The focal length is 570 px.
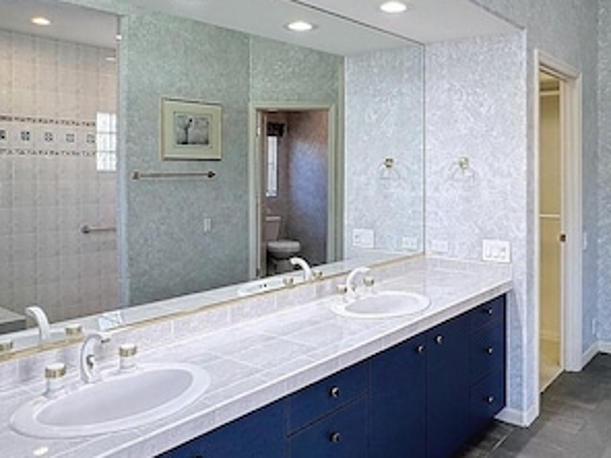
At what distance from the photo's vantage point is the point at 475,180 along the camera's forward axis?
3.21 metres

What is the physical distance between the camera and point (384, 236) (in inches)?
130

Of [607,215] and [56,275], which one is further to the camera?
[607,215]

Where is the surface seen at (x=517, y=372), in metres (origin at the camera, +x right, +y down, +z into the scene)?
(1.22, 0.80, 3.19)

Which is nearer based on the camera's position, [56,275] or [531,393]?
[56,275]

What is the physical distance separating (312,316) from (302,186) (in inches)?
25.6

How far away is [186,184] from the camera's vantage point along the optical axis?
2439mm

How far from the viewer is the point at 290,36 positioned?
8.78 ft

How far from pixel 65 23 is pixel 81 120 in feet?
1.15

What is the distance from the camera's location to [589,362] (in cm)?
407

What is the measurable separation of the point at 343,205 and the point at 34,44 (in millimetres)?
1627

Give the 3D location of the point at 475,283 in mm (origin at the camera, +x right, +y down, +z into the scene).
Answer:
(944, 288, 3046)

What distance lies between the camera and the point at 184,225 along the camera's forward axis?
8.03 ft

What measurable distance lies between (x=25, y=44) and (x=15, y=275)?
2.48 feet

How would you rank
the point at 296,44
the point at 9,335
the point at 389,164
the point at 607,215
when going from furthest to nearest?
the point at 607,215, the point at 389,164, the point at 296,44, the point at 9,335

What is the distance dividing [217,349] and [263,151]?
0.90 m

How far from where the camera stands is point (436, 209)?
3.38 metres

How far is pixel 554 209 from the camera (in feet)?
14.3

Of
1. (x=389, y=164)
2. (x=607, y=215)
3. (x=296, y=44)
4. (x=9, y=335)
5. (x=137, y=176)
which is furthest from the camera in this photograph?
(x=607, y=215)

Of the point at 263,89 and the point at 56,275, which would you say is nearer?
the point at 56,275

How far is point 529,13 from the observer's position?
2.93 meters

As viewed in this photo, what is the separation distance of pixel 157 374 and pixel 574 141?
3084 millimetres

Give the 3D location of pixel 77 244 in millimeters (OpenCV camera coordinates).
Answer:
(-773, 37, 2172)
